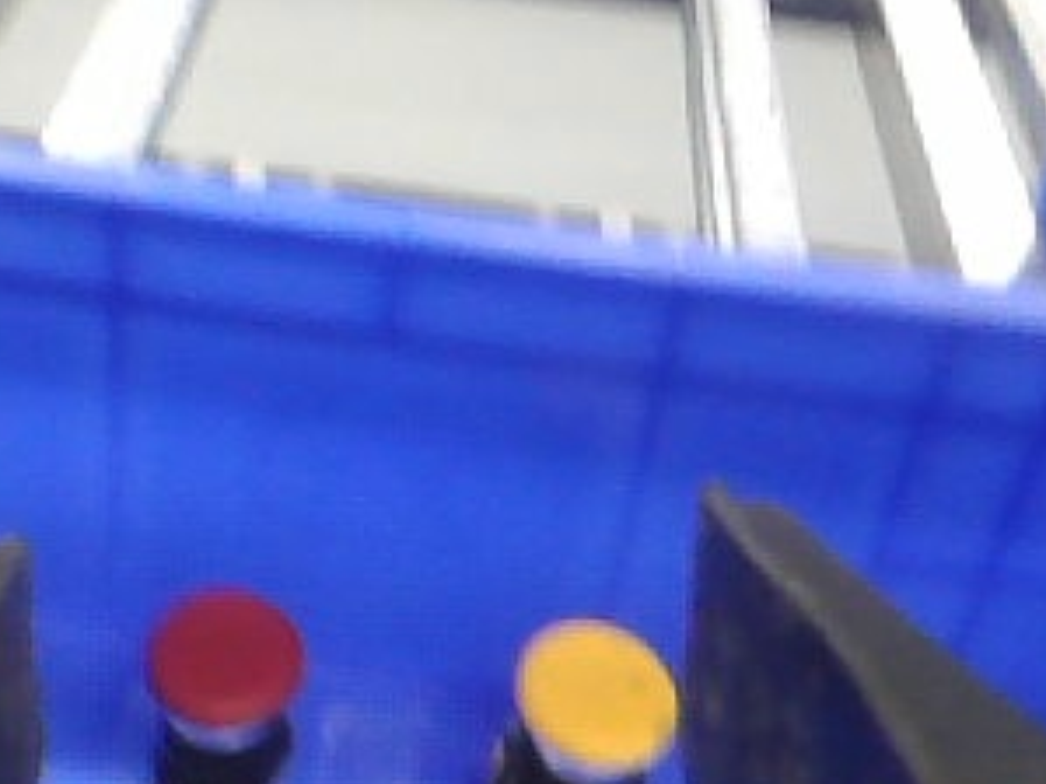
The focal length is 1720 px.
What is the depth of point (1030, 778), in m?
0.08
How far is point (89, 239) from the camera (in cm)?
43.2
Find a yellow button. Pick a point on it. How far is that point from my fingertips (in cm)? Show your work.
Where the fingertips would meet: at (369, 650), depth ~ 11.7 cm
Yellow button: at (596, 698), depth ~ 41.6 cm
Forward = object depth - fingertip depth = 41.6 - 11.7 = 29.9 cm
Right of the fingertips ~ 6.2 cm
Down from the fingertips ~ 9.3 cm
Straight-line distance = sqrt(forward**2 + right**2 + down**2) = sqrt(29.9**2 + 6.2**2 + 9.3**2) = 31.9 cm
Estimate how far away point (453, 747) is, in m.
0.49
